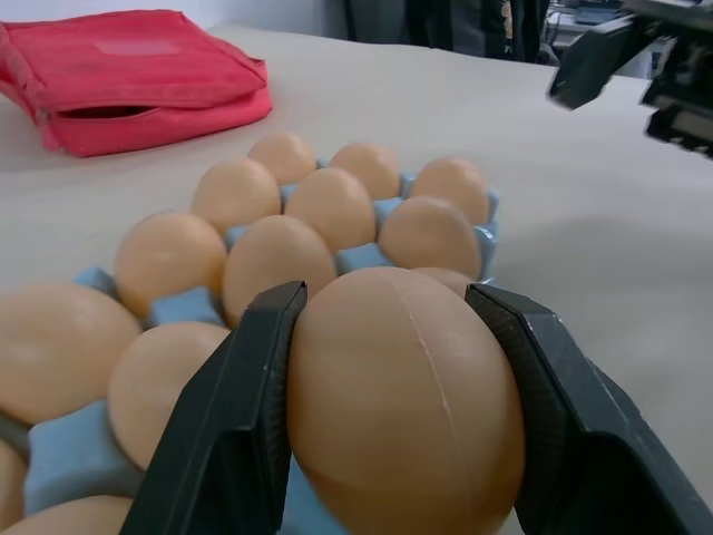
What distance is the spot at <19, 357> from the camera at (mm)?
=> 120 millimetres.
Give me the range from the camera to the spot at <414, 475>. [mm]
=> 63 millimetres.
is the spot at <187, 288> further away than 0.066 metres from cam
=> Yep.
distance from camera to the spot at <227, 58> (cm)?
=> 46.8 centimetres.
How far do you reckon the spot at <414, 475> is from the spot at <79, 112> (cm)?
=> 39.7 centimetres.
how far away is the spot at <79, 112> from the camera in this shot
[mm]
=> 347 millimetres.
